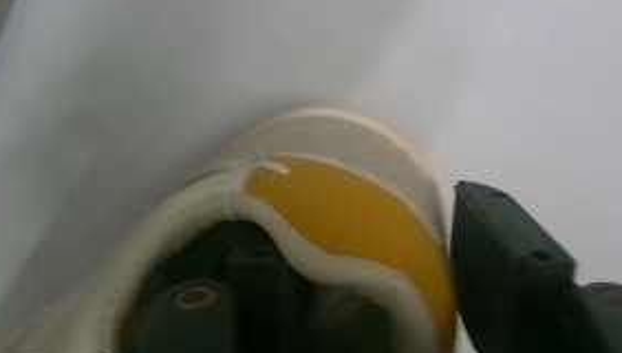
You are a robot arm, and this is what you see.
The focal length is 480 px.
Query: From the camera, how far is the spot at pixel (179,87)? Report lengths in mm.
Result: Approximately 126 mm.
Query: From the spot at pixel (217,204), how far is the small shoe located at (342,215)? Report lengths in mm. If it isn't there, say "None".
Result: Approximately 24 mm.
